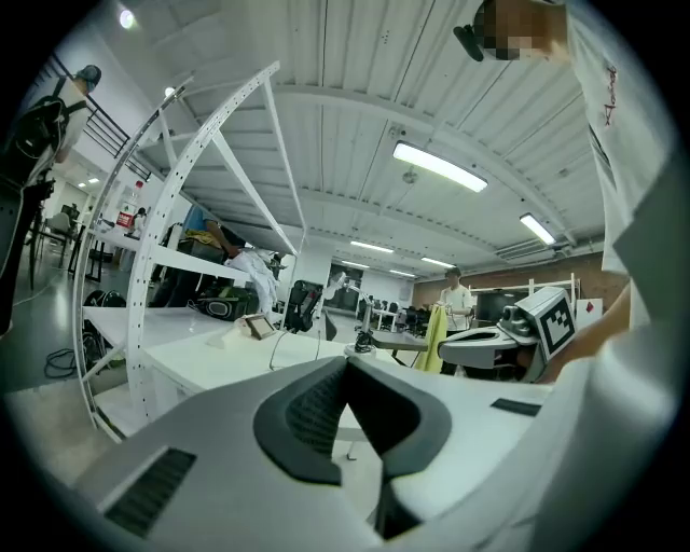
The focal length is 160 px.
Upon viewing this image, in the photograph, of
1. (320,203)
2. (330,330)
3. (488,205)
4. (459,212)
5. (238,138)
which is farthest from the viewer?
(320,203)

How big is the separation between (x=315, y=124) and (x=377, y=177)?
121.1cm

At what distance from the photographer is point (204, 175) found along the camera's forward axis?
1.952 ft

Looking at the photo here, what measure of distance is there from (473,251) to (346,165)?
408.6 cm

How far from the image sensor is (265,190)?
4.593 feet

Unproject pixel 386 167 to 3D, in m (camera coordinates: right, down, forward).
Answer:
(0.635, -1.543, 2.085)

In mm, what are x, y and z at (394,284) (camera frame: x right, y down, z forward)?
(1580, 336, 4881)

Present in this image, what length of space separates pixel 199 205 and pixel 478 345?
1540mm

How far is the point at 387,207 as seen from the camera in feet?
10.059

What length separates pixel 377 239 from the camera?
4.456 metres

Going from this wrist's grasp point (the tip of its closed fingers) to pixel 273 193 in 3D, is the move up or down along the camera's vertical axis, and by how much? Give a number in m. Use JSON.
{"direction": "up", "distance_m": 0.847}

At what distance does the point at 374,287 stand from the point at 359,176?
10.584 ft

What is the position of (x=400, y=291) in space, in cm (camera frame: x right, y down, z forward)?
(178.6, 57.2, 486.0)

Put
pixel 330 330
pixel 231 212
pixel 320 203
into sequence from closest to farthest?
pixel 231 212 → pixel 330 330 → pixel 320 203

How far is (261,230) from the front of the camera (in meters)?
1.288

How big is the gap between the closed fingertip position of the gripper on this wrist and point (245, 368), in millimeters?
434

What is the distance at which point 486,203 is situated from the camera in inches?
82.50

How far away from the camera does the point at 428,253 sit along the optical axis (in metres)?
4.424

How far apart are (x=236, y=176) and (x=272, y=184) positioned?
866 mm

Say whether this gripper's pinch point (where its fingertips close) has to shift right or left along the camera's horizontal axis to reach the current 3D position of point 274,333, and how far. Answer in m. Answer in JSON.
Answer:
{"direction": "left", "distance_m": 0.343}

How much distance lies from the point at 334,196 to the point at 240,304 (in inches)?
101.59

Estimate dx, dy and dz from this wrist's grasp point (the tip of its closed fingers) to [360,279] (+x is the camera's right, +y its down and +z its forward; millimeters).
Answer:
(522, 142, 4719)

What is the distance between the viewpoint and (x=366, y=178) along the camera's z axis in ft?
7.896

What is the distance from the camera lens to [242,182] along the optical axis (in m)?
0.601

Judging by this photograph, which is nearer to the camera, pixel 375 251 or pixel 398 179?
pixel 398 179

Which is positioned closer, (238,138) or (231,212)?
(238,138)
